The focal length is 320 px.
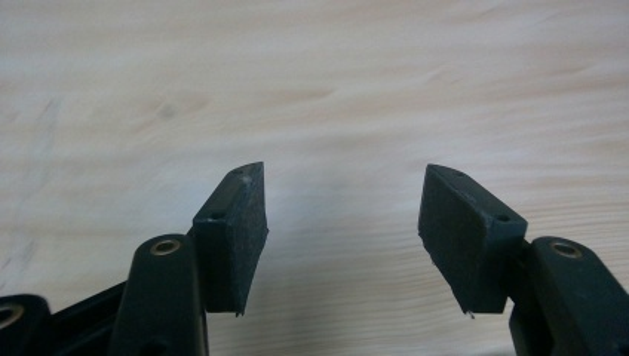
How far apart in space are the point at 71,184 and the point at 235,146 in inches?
3.12

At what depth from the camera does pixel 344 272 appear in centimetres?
14.3

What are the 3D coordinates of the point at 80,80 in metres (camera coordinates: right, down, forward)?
(-0.130, -0.054, 0.179)

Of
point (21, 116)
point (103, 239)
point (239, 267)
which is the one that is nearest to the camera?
point (239, 267)

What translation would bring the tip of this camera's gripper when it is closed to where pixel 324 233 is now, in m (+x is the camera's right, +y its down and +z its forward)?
(-0.005, 0.020, 0.038)

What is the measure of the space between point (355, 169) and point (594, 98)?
0.157 meters

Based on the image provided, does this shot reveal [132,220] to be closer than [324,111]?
Yes

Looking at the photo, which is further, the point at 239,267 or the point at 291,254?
the point at 291,254

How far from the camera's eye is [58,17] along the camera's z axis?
197 mm

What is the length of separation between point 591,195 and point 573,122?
0.150 feet

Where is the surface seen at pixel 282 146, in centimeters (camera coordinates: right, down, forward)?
(-1.6, -1.6, 16.8)

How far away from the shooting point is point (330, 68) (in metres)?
0.192

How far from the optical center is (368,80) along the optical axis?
190 mm

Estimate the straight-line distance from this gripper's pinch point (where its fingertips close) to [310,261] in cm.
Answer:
4.6

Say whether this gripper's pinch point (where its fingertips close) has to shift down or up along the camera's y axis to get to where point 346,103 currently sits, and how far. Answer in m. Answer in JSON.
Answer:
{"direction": "up", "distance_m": 0.049}

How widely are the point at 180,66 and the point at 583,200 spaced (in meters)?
0.231

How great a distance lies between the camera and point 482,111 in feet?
0.603

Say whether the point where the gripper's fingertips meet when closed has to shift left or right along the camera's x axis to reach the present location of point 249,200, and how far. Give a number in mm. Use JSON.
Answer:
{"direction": "left", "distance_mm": 28}

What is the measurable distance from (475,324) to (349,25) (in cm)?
18.3

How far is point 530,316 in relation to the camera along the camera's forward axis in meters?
0.065

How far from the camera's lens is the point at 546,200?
0.533 ft

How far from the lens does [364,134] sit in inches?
6.87

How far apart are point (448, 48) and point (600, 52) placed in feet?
0.334

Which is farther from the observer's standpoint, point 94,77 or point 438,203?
point 94,77

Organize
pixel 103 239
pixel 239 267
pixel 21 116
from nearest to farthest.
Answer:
pixel 239 267, pixel 103 239, pixel 21 116

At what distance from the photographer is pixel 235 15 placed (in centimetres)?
20.7

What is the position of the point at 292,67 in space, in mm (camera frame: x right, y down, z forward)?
(-12, -66, 191)
